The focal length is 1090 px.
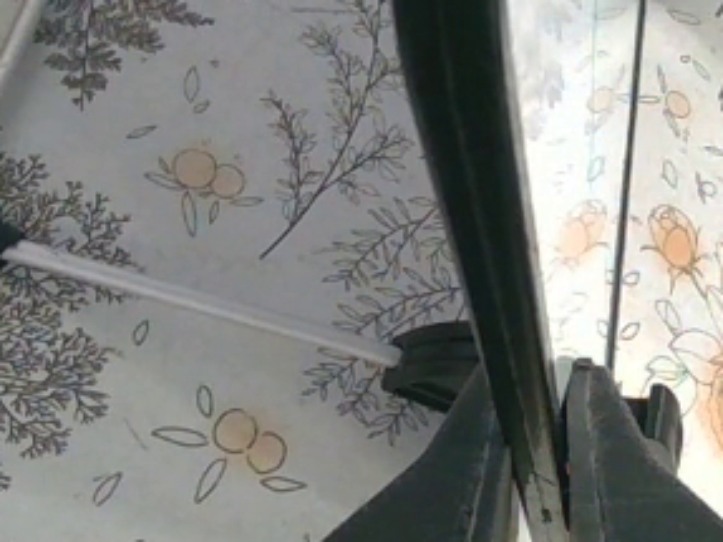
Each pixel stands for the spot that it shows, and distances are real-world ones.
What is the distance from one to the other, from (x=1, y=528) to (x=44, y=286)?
48 mm

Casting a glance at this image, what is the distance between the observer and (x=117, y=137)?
252 mm

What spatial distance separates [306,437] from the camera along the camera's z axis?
0.792 ft

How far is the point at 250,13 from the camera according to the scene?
27.6 centimetres

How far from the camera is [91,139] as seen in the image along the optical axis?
9.85 inches

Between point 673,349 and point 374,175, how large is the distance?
0.093 m

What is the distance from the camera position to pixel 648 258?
0.962 ft

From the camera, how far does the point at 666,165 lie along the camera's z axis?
1.011 feet

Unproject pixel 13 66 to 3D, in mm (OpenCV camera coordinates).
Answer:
(-72, -43, 245)

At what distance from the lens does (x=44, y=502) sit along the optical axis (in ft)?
0.720

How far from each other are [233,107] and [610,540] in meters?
0.196

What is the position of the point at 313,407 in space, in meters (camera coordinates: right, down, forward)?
(-0.009, 0.030, 0.244)

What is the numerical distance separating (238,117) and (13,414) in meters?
0.084

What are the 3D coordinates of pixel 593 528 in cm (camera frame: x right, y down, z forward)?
(1.9, 2.1, 8.7)

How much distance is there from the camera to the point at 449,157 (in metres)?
0.072

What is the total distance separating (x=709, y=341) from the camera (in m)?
0.290
